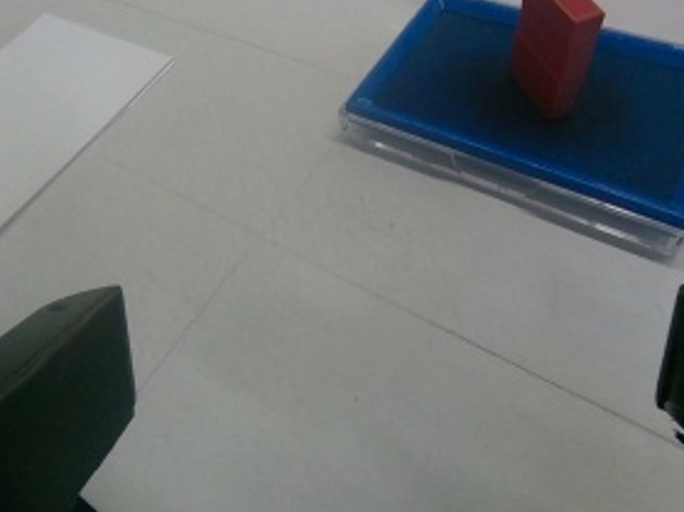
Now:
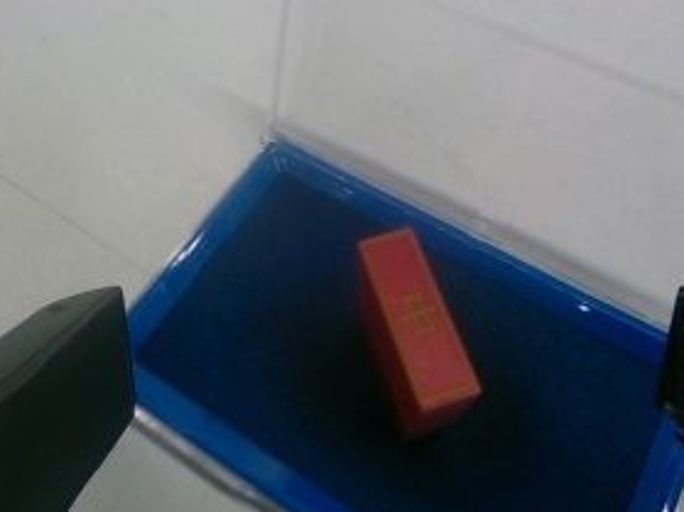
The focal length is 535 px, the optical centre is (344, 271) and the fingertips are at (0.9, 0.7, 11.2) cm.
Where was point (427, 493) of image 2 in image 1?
[565, 141]
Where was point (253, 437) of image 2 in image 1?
[455, 128]
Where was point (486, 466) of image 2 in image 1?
[600, 127]
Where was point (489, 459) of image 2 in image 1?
[601, 124]
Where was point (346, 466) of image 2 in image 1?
[513, 134]
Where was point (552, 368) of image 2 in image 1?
[634, 80]
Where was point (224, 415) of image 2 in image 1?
[435, 121]
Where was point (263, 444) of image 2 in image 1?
[461, 131]
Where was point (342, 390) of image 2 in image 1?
[503, 102]
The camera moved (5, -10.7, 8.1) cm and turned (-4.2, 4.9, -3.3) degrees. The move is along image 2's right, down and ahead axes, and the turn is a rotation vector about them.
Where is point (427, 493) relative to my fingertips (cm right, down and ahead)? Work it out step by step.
Same point in image 1: (565, 141)
Lens distortion: small
Corrected for the turn = (565, 141) rotated by (4.2, -4.9, 3.3) degrees = (525, 115)
Parallax in y = 115 - 493 = -378 px
Pixels from centre = 115 - 271 = -156 px
Depth = (focal length · move down - pixels from centre · move ahead) / parallax = (535 · (-10.7) - (-156) · 8.1) / (-378) = (-5724.5 - (-1263.6)) / (-378) = -4460.9 / (-378) = 11.8 cm
Right of the camera = (x - centre x) · depth / focal length = (427 - 344) · 11.8 / 535 = 1.8 cm
Down from the camera = (y - centre y) · depth / focal length = (493 - 271) · 11.8 / 535 = 4.9 cm
Offset = (right, down, depth) - fingertips = (1.8, 4.9, 11.8) - (0.9, 0.7, 11.2) = (0.9, 4.2, 0.6) cm
Between the fingers? no
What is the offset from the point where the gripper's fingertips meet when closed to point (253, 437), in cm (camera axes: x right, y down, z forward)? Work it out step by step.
Same point in image 1: (455, 128)
Lens distortion: small
Corrected for the turn = (455, 128) rotated by (4.2, -4.9, 3.3) degrees = (419, 93)
Parallax in y = 93 - 437 = -344 px
Pixels from centre = 93 - 271 = -178 px
Depth = (focal length · move down - pixels from centre · move ahead) / parallax = (535 · (-10.7) - (-178) · 8.1) / (-344) = (-5724.5 - (-1441.8)) / (-344) = -4282.7 / (-344) = 12.4 cm
Right of the camera = (x - centre x) · depth / focal length = (253 - 344) · 12.4 / 535 = -2.1 cm
Down from the camera = (y - centre y) · depth / focal length = (437 - 271) · 12.4 / 535 = 3.8 cm
Offset = (right, down, depth) - fingertips = (-2.1, 3.8, 12.4) - (0.9, 0.7, 11.2) = (-3.0, 3.1, 1.2) cm
Between the fingers? no
